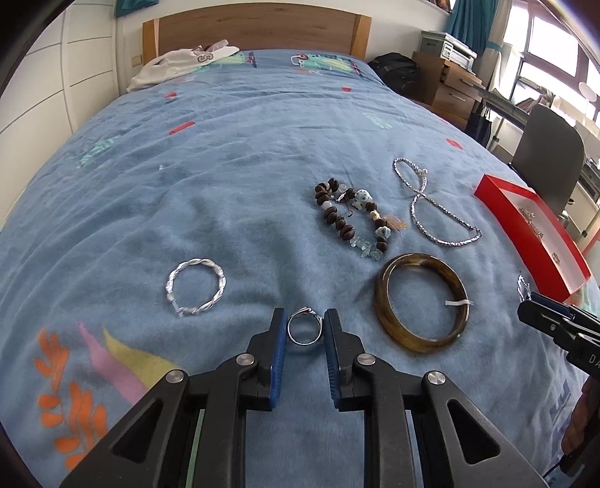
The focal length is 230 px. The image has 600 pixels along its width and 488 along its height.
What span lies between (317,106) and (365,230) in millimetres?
347

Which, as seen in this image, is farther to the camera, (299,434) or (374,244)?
(374,244)

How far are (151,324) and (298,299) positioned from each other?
92 millimetres

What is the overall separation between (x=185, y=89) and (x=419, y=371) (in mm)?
820

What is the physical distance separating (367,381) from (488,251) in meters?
0.199

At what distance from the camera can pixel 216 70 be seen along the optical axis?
74.5cm

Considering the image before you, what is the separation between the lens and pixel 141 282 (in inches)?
4.89

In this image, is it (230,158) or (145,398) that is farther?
(230,158)

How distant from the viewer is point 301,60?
2.875 ft

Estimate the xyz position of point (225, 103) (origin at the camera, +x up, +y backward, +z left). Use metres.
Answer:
(0.299, -0.361, 0.156)

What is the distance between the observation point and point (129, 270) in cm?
12.7

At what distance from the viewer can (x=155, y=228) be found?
0.150 meters

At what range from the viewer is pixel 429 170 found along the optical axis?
260mm

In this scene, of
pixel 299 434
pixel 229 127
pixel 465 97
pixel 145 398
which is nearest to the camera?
pixel 145 398

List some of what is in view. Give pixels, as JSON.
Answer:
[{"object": "bead bracelet", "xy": [338, 222]}, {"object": "white garment", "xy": [180, 64]}, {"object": "chair", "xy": [544, 150]}, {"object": "small silver ring", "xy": [304, 342]}, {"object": "brown bangle", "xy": [424, 344]}, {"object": "silver chain", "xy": [416, 214]}]

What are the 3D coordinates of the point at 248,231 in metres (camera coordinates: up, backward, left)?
(0.017, -0.158, 0.039)

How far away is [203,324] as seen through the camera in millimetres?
118

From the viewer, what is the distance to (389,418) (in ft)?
0.155
